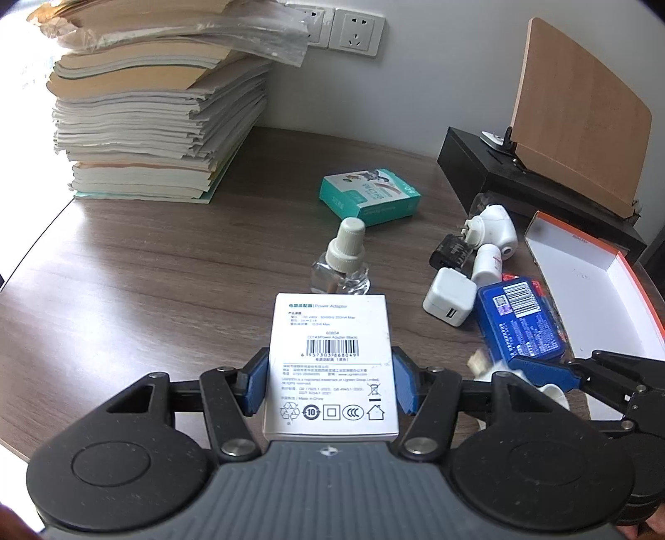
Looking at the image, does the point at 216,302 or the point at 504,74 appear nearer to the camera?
the point at 216,302

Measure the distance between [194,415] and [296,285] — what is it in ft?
0.450

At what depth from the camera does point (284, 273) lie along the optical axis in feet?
0.893

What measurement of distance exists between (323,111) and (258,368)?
52.6cm

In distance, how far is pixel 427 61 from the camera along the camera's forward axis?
42.7cm

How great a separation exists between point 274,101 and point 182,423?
53.8cm

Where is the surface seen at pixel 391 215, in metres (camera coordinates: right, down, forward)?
(0.070, -0.080, 0.351)

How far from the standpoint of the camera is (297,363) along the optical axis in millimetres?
137

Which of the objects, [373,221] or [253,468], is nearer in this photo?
[253,468]

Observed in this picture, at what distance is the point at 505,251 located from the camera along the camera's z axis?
322 millimetres

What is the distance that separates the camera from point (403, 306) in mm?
270

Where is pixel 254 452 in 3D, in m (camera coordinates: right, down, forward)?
(-0.017, 0.037, 0.059)

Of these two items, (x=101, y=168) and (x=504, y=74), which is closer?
(x=101, y=168)

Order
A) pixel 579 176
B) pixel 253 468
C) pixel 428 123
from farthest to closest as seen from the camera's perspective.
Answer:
pixel 428 123 > pixel 579 176 > pixel 253 468

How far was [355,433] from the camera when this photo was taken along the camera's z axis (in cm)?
11.8

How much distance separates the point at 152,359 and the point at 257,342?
0.081 m

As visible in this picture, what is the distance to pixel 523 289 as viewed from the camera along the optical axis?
24.4 centimetres

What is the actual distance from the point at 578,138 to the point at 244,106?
21.96 inches

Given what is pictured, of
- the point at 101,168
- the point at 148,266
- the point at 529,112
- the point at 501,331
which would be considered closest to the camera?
the point at 501,331

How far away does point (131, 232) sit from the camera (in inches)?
10.80

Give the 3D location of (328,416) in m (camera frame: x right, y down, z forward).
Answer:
(-0.001, 0.056, 0.122)

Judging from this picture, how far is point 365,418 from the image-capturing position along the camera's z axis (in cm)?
12.2
